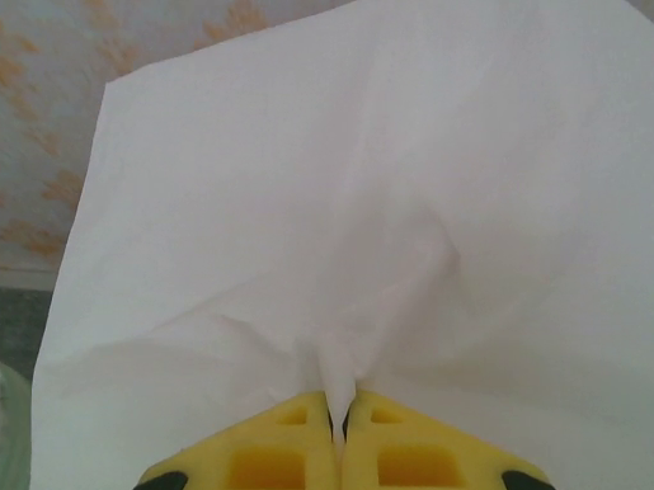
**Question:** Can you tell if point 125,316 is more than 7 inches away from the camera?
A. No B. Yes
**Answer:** A

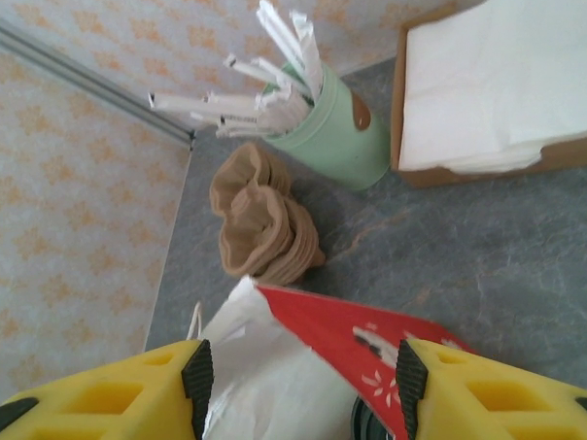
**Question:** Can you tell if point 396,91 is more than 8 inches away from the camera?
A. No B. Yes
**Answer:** B

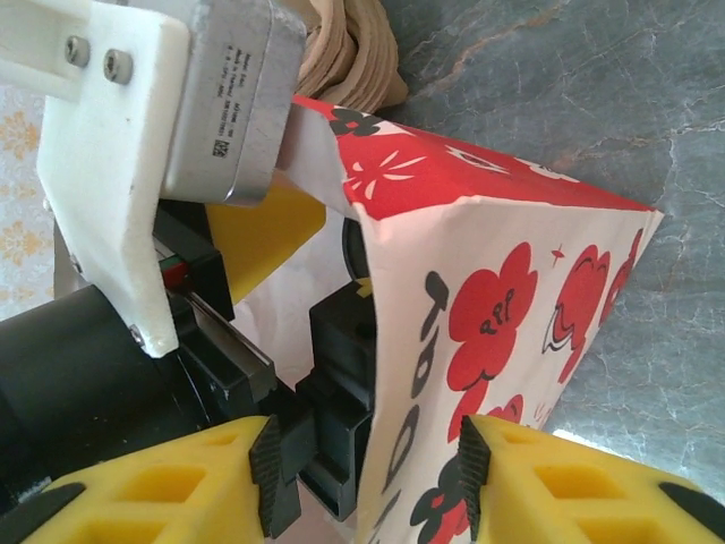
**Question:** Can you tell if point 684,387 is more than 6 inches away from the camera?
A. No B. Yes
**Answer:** B

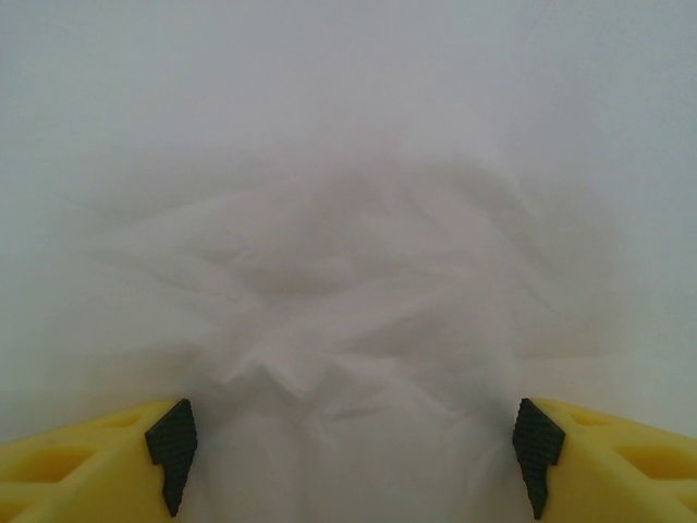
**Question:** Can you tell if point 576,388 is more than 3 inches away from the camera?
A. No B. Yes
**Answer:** B

